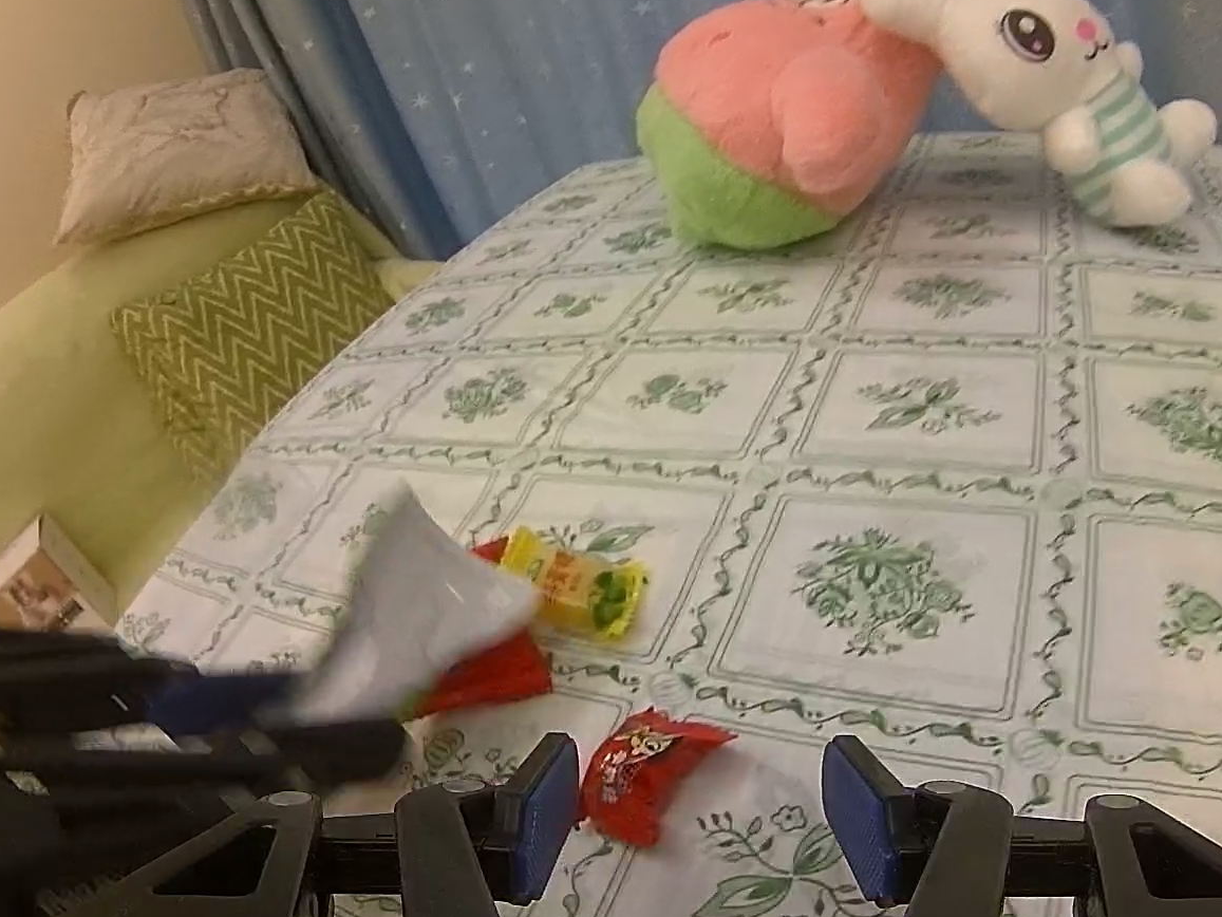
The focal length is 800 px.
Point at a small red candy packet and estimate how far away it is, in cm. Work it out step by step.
Location: (642, 771)
Edge pixels: (600, 832), (682, 720)
Span in pixels = sqrt((682 - 600)^2 + (832 - 720)^2) = 139 px
True span ≈ 3.5 cm
Depth = focal length * true span / span in pixels = 800 * 3.5 / 139 = 20.1 cm
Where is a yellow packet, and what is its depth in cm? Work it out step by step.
Location: (585, 582)
Edge pixels: (556, 627), (579, 553)
Span in pixels = sqrt((579 - 556)^2 + (627 - 553)^2) = 77 px
True span ≈ 2.3 cm
Depth = focal length * true span / span in pixels = 800 * 2.3 / 77 = 23.9 cm
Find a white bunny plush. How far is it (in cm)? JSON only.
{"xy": [1069, 76], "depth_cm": 29.2}
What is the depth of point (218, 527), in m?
0.337
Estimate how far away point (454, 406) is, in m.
0.349
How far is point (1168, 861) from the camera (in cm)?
7.3
